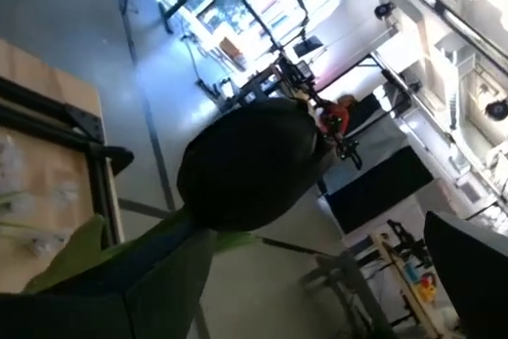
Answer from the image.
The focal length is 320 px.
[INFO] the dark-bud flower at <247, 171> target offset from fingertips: left: 1.0 in / up: 1.0 in / back: 0.5 in
